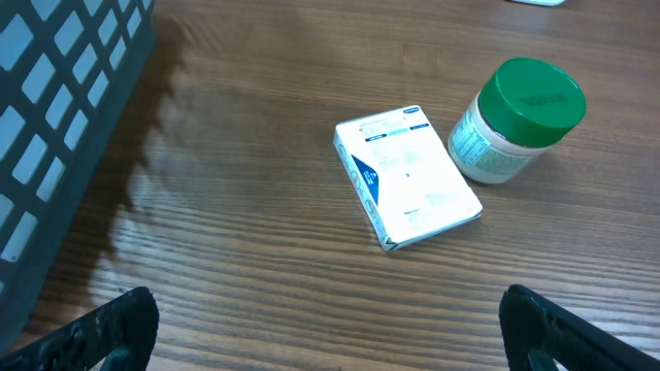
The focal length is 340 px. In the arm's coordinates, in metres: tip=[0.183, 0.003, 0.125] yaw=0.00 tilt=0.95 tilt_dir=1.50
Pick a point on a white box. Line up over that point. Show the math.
White box: at (418, 199)
Spot straight below the gripper: (306, 338)
Offset right in the picture: about 0.077 m
Offset up in the picture: about 0.095 m
Picture right, in the arm's axes = (cos(yaw), sin(yaw)) = (cos(0.00), sin(0.00)) = (1.000, 0.000)
Picture up, in the arm's axes = (-sin(yaw), cos(yaw)) = (0.000, 1.000)
Move = offset right * picture right + offset up * picture up = 0.077 * (1.000, 0.000) + 0.095 * (0.000, 1.000) = (0.077, 0.095) m
New position = tip + move = (0.183, 0.003) + (0.077, 0.095) = (0.260, 0.098) m
Distance to move = sqrt(0.077^2 + 0.095^2) = 0.122 m
Lined up before moving (within 0.02 m)? 0.122 >= 0.02, so no
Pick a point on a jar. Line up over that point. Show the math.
Jar: at (528, 107)
Spot straight below the gripper: (306, 338)
Offset right in the picture: about 0.137 m
Offset up in the picture: about 0.137 m
Picture right, in the arm's axes = (cos(yaw), sin(yaw)) = (cos(0.00), sin(0.00)) = (1.000, 0.000)
Picture up, in the arm's axes = (-sin(yaw), cos(yaw)) = (0.000, 1.000)
Move = offset right * picture right + offset up * picture up = 0.137 * (1.000, 0.000) + 0.137 * (0.000, 1.000) = (0.137, 0.137) m
New position = tip + move = (0.183, 0.003) + (0.137, 0.137) = (0.320, 0.140) m
Distance to move = sqrt(0.137^2 + 0.137^2) = 0.194 m
Lined up before moving (within 0.02 m)? 0.194 >= 0.02, so no
